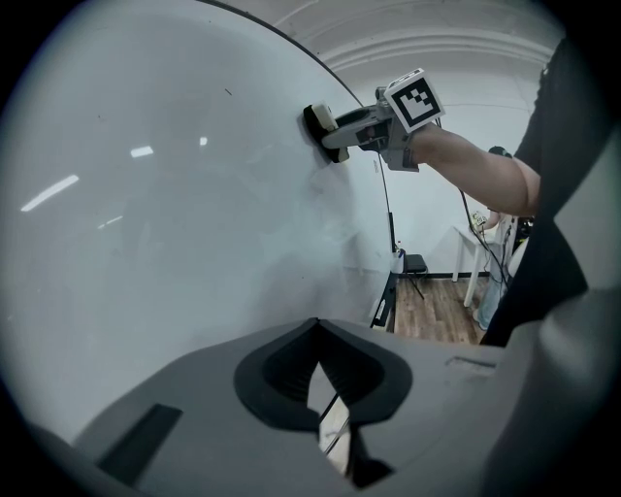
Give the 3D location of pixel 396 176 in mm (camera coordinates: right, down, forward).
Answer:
(1018, -868, 1551)

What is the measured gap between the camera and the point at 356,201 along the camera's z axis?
0.376 meters

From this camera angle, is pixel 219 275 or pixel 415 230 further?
pixel 415 230

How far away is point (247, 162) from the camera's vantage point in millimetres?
139

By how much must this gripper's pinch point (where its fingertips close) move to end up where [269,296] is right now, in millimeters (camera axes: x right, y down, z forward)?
(-59, 5, 53)

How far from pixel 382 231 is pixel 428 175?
1482 millimetres

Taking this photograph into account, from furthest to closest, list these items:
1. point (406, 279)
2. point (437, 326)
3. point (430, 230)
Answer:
point (406, 279) > point (430, 230) > point (437, 326)

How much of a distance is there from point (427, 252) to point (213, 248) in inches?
84.93

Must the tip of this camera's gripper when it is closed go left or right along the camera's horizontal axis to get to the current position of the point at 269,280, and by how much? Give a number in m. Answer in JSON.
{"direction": "left", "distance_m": 0.059}

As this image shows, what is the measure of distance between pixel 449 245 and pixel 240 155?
2209 mm

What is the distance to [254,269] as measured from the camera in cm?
14.9

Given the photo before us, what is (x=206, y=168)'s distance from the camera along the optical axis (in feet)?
0.349

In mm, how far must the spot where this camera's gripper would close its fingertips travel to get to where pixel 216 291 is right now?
97

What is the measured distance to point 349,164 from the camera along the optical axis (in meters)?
0.351

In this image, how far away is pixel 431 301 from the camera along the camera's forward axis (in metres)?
1.345

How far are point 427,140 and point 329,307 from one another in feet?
1.069

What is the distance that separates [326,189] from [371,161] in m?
0.429

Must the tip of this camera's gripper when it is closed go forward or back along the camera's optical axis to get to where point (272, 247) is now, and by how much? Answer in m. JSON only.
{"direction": "forward", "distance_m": 0.058}

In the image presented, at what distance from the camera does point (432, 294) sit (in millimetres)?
1424

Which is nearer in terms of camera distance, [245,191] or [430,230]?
[245,191]

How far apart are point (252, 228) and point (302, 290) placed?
0.113 m

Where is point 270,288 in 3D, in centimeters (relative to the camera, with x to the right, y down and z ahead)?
(-5.0, 4.9, 16.4)

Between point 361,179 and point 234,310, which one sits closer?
point 234,310

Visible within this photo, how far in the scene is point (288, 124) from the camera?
183 mm

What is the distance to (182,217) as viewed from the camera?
0.095m

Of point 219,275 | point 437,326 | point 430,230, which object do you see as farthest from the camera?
point 430,230

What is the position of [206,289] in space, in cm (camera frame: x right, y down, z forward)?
(-9.4, 3.8, 11.0)
